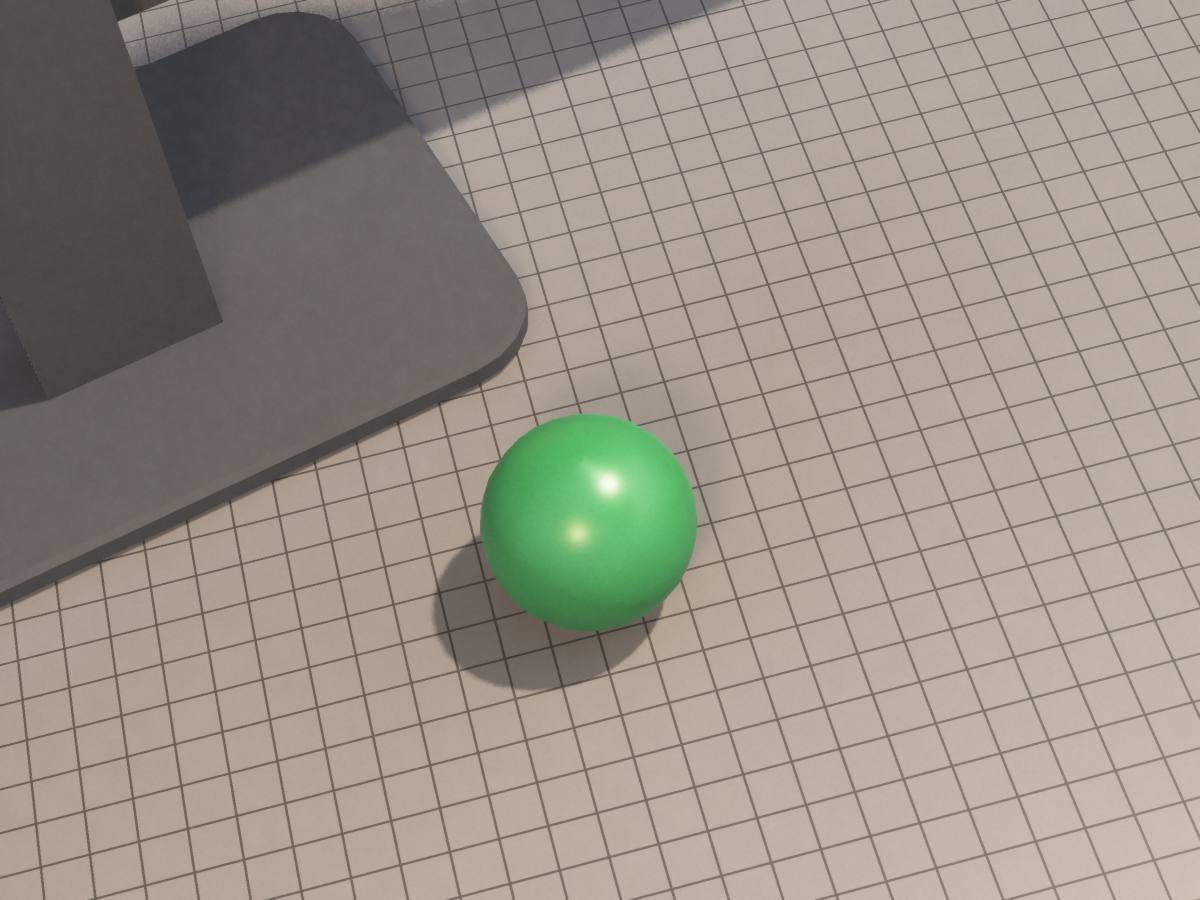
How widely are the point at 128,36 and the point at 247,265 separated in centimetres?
12.4

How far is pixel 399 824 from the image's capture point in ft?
1.96

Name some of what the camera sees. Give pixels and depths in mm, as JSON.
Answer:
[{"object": "ball", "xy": [588, 522], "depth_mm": 582}]

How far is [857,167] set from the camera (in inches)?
28.07

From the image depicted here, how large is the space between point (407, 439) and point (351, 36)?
0.16 m

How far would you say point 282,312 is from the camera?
0.69m

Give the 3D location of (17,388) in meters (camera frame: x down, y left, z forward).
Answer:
(-0.018, 0.169, 0.679)

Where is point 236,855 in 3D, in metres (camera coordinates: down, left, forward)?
(0.103, 0.093, 0.595)

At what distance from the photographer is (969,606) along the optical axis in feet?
2.03

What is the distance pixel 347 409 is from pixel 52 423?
86mm

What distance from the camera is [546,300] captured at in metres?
0.69

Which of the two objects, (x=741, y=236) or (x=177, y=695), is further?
(x=741, y=236)

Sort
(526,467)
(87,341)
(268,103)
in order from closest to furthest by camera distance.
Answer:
(526,467), (87,341), (268,103)

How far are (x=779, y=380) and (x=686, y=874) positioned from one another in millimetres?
156

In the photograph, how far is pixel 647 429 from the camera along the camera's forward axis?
0.66 meters

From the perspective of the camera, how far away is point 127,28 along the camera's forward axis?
30.68 inches

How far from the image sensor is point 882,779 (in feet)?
1.94

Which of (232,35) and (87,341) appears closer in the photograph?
(87,341)
